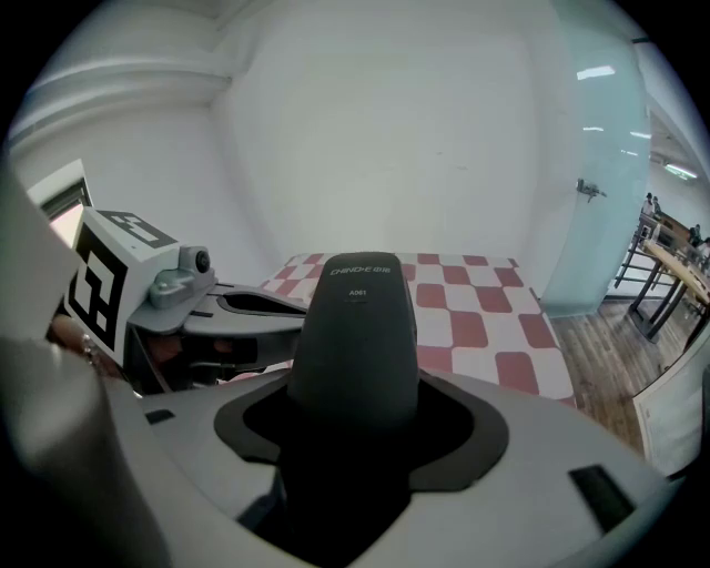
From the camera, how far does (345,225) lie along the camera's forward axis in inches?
43.64

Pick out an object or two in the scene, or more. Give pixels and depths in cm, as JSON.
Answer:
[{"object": "telephone", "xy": [355, 323], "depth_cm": 9.5}]

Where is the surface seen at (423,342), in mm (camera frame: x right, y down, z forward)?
(115, 100, 270)

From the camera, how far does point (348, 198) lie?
98.6 cm

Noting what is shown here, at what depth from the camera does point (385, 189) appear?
892mm

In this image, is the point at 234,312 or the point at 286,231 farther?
the point at 286,231

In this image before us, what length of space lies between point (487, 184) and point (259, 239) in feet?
5.843

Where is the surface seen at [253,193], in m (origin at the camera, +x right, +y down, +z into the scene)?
(-0.828, -0.732, 1.129)

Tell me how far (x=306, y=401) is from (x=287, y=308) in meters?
0.077

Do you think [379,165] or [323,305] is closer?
[323,305]

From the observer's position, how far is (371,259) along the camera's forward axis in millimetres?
122

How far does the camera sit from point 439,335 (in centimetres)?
27.3

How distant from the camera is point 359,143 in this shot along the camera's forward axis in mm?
768

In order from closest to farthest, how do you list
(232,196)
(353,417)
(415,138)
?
(353,417) → (415,138) → (232,196)

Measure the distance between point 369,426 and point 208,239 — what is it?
1.536m

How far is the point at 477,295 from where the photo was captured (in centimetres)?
32.5

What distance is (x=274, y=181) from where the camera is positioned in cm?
102.6

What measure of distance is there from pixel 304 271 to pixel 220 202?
3.935 ft
